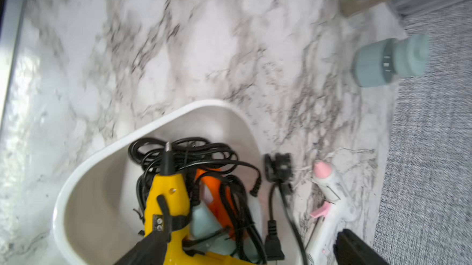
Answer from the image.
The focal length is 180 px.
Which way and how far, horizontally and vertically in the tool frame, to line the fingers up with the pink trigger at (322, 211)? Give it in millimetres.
right by 131 mm, down by 171 mm
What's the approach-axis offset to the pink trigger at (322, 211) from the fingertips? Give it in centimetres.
18.3 cm
